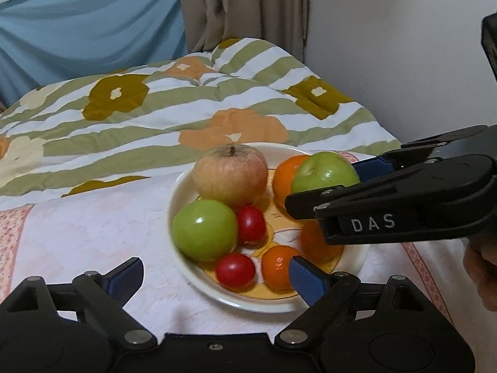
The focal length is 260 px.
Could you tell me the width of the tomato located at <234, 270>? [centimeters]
3.2 cm

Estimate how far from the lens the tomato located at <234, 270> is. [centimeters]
20.4 cm

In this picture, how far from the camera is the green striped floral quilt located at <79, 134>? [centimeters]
70.5 cm

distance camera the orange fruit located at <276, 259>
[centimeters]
20.3 cm

